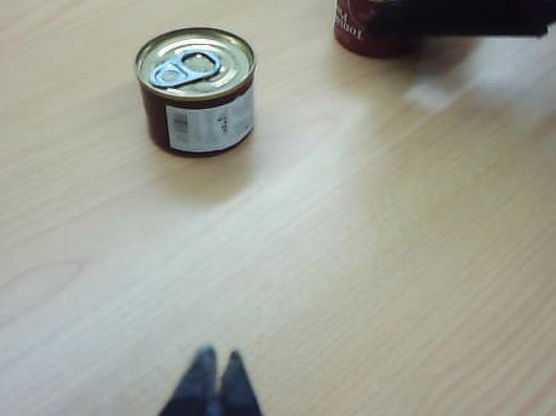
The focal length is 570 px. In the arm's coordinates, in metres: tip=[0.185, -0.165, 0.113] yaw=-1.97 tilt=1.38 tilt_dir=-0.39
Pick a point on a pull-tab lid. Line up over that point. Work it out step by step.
Pull-tab lid: pixel (196, 90)
Spot straight below the gripper: below the picture
Error right in the picture ≈ -0.029 m
Error up in the picture ≈ 0.157 m
Picture right, in the arm's axes = (cos(yaw), sin(yaw)) = (cos(-1.97), sin(-1.97)) = (-0.389, -0.921)
Picture up, in the arm's axes = (-sin(yaw), cos(yaw)) = (0.921, -0.389)
Move = error right · picture right + error up · picture up = -0.029 · (-0.389, -0.921) + 0.157 · (0.921, -0.389) = (0.156, -0.034) m
Target = tip + move = (0.185, -0.165) + (0.156, -0.034) = (0.341, -0.199) m
Length of the move = √(0.156² + (-0.034)²) = 0.160 m
Already lined up (within 0.02 m)? 0.160 ≥ 0.02, so no
